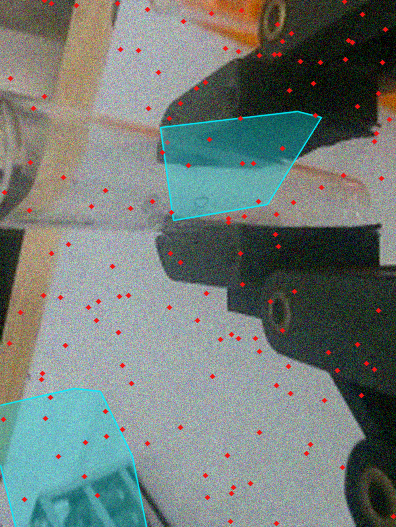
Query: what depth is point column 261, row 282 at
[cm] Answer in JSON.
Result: {"value_cm": 7.9}
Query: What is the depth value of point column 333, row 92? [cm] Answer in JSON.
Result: {"value_cm": 8.0}
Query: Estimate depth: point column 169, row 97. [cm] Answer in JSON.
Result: {"value_cm": 32.9}
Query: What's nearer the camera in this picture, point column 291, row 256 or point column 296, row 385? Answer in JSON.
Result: {"value": "point column 291, row 256"}
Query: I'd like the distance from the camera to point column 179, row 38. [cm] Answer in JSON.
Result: {"value_cm": 31.8}
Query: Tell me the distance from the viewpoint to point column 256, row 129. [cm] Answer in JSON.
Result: {"value_cm": 7.9}
